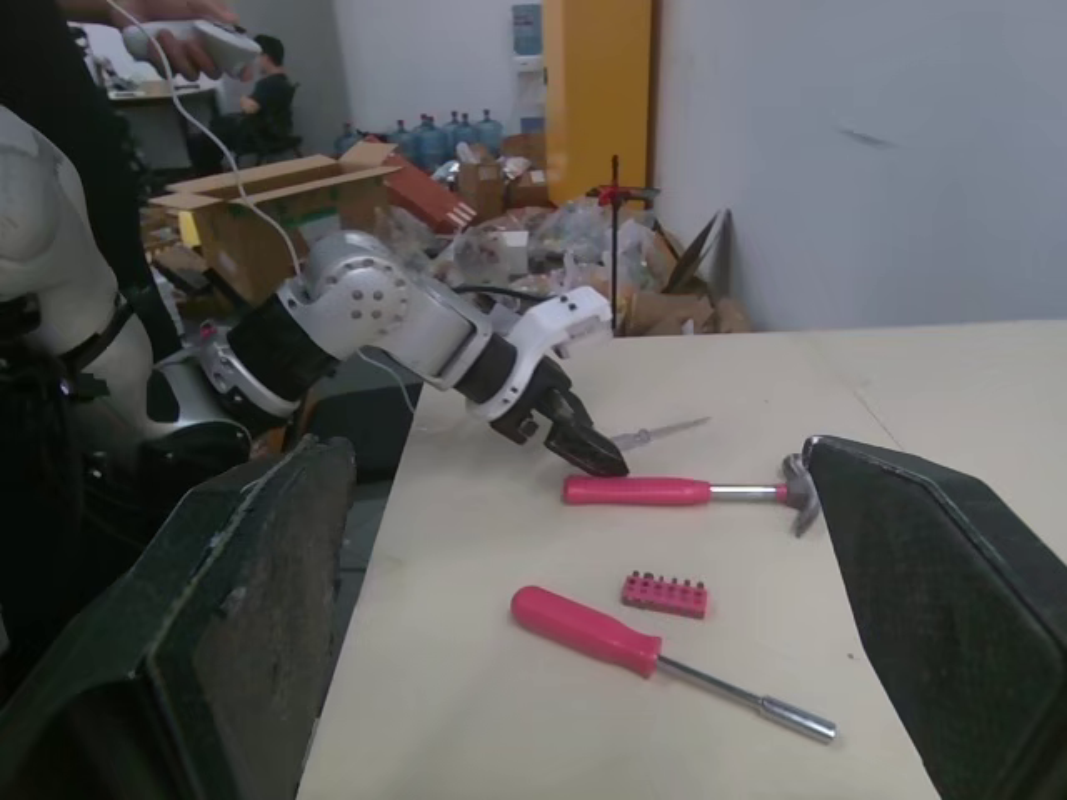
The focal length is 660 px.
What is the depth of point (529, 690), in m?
0.33
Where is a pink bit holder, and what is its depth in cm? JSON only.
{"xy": [651, 592], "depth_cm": 37.5}
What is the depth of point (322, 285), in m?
0.38
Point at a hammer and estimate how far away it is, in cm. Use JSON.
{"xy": [794, 492], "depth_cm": 44.3}
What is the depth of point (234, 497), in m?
0.07
